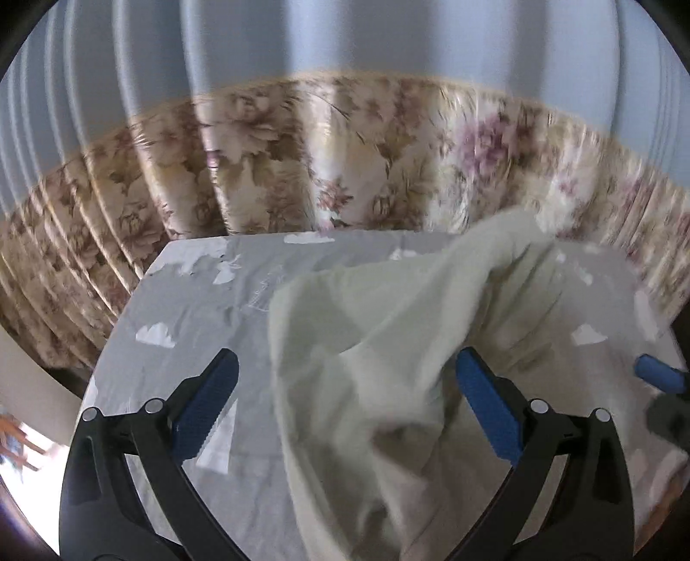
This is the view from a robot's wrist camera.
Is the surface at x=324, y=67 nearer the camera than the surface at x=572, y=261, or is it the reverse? surface at x=324, y=67
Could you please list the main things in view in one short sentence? There is a crumpled plain cloth on a grey surface with white patches, a curtain behind it, and black gripper fingers in front.
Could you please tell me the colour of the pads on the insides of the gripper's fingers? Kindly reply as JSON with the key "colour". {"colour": "blue"}
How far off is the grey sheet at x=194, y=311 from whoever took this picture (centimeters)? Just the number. 31.2
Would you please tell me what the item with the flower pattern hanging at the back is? A curtain
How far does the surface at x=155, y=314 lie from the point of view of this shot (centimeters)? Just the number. 30.7
